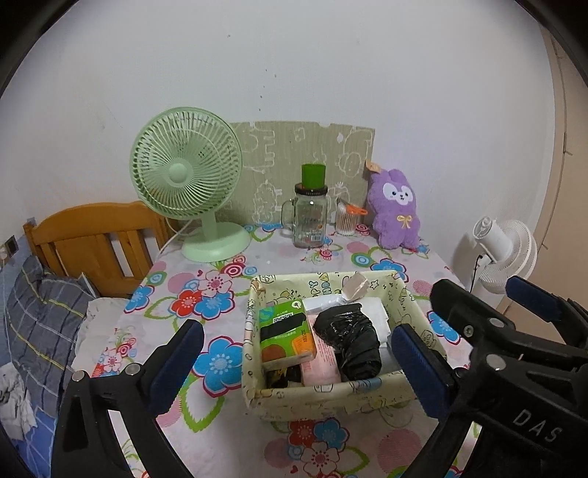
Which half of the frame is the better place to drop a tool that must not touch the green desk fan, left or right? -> right
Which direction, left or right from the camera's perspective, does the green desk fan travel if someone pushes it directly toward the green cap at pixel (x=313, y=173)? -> right
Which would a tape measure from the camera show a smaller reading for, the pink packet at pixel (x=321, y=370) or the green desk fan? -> the pink packet
